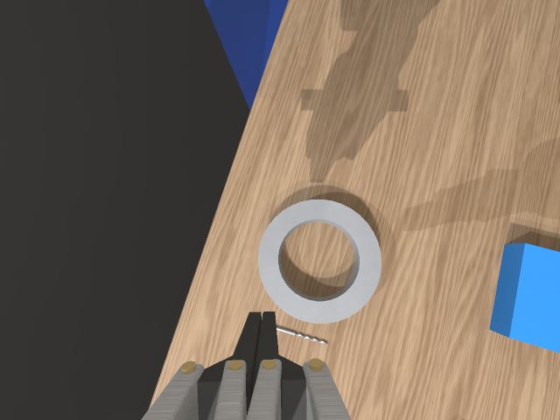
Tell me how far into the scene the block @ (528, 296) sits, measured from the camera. 23.0 centimetres.
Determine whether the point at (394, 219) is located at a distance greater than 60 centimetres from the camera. No.
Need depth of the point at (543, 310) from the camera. 22.7 centimetres.
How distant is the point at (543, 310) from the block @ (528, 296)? 1.5 centimetres.
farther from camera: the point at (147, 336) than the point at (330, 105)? Yes.
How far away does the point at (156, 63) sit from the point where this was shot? 48.9 centimetres.
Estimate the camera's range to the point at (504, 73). 28.9 centimetres.
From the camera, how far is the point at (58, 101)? 34.6 centimetres.
